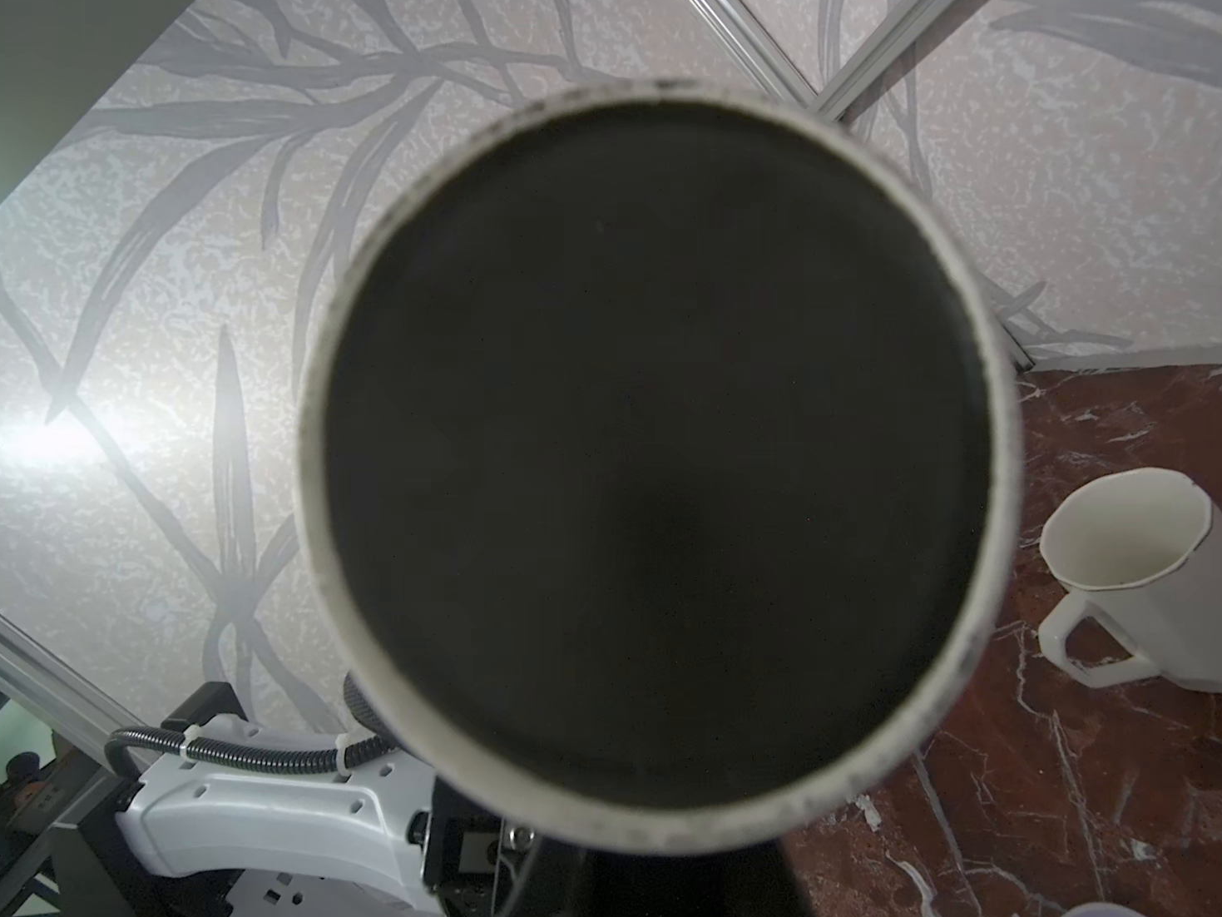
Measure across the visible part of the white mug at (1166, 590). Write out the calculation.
Real span ~ 11.7 cm
Endpoints: (1166, 469), (1166, 680)
Apparent span = 680 - 469 = 211 px
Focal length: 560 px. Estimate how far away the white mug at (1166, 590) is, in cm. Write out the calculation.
Depth = focal length * real span / apparent span = 560 * 11.7 / 211 = 31.1 cm
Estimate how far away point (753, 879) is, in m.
0.062
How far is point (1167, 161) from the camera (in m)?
0.442
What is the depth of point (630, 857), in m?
0.066
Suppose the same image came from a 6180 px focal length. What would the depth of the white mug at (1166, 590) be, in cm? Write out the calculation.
Depth = focal length * real span / apparent span = 6180 * 11.7 / 211 = 342.7 cm
